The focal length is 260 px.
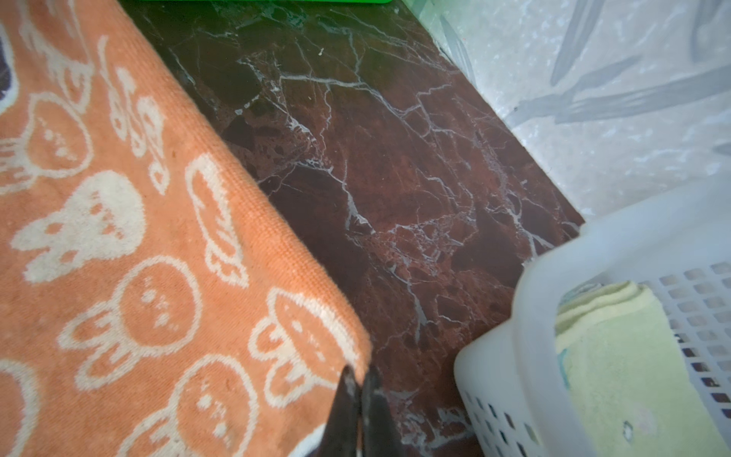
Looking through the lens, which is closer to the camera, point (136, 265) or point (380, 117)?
point (136, 265)

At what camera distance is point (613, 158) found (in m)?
0.26

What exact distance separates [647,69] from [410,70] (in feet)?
0.67

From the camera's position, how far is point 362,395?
0.259ft

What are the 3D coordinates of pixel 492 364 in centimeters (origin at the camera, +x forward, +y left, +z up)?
(11.6, -6.1, -5.6)

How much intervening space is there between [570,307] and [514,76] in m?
0.26

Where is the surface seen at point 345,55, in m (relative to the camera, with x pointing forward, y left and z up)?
(0.269, 0.011, 0.171)

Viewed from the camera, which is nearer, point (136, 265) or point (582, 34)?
point (136, 265)

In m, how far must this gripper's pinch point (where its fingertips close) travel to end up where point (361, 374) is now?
0.01

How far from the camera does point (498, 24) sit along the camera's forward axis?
29.6 cm

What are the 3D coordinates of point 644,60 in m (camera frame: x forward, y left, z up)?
(0.221, -0.248, 0.136)

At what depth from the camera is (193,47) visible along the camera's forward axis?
22.2cm

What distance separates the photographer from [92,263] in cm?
14.0

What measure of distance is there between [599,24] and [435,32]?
0.17 meters

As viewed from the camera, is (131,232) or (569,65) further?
(569,65)

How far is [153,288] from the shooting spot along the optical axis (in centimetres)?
14.3

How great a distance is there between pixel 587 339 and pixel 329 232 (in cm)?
16.9

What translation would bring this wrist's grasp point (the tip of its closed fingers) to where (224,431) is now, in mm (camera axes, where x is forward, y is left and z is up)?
(33, 64, -43)

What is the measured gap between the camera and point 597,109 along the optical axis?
255 mm

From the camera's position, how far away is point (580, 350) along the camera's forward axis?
142mm

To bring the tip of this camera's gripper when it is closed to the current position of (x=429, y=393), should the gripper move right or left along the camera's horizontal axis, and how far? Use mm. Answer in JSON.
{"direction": "right", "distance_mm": 48}

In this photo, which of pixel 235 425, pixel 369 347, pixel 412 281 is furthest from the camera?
pixel 412 281

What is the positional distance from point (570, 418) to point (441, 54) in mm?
352

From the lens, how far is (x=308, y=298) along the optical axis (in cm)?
9.5

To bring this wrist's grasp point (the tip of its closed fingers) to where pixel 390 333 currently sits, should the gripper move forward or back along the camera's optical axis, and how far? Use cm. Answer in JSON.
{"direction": "forward", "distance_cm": 7.9}

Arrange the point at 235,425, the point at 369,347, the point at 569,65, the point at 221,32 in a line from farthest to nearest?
the point at 569,65, the point at 221,32, the point at 235,425, the point at 369,347

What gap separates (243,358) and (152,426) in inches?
1.84
